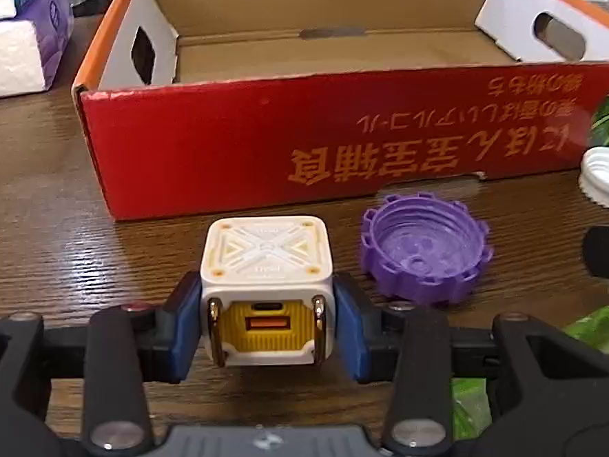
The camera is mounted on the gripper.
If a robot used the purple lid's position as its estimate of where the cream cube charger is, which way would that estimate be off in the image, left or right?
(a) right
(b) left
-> a
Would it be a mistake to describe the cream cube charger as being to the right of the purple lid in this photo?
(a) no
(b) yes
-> b
